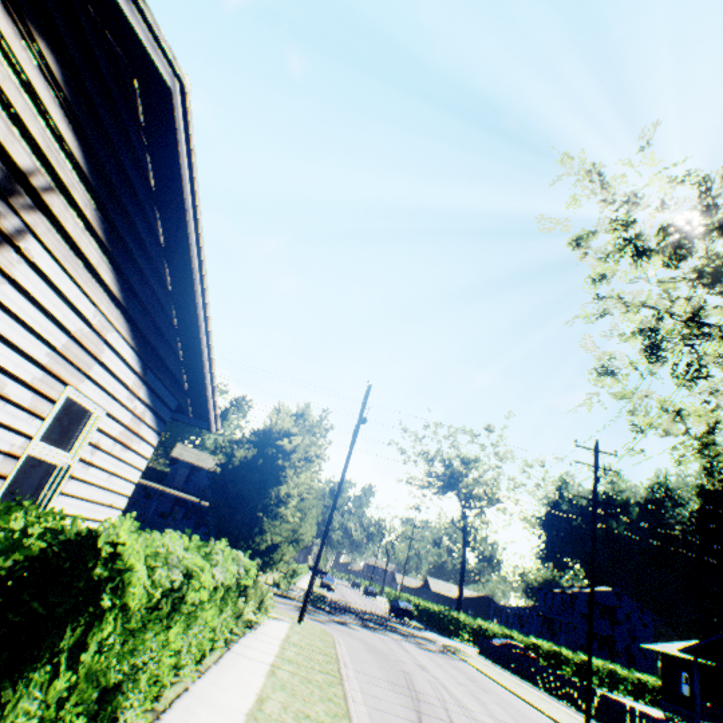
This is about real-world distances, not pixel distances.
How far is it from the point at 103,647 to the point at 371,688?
10605 millimetres

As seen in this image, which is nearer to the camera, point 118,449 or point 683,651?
point 118,449

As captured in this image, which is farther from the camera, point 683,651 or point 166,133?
point 683,651

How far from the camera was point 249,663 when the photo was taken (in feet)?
34.2

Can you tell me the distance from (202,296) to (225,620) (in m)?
7.35

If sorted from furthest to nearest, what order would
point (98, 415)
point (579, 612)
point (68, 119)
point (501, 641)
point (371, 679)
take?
point (579, 612) → point (501, 641) → point (371, 679) → point (98, 415) → point (68, 119)

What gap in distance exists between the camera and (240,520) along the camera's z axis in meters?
11.4

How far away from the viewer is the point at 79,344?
5.10 metres

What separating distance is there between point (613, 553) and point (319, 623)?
2802 inches

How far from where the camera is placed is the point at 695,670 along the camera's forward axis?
2819 centimetres

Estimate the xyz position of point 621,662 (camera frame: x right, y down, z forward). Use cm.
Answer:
(3220, 3719, 5499)

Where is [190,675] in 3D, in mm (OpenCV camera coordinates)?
(-3165, 5775, 7987)

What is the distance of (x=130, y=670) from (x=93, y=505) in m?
2.51

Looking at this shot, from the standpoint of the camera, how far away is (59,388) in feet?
16.4

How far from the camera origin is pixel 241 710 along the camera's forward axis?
7444 mm

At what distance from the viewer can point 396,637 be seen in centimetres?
2750

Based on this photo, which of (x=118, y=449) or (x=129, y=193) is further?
(x=118, y=449)

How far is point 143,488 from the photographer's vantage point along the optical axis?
44.2 metres

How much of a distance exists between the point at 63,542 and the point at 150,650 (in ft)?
13.1

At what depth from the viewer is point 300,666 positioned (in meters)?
11.8

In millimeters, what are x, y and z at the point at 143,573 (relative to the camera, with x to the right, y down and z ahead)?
(-2216, 2145, 4355)

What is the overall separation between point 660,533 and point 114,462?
3598 inches

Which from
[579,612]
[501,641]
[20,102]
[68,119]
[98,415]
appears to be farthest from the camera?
[579,612]
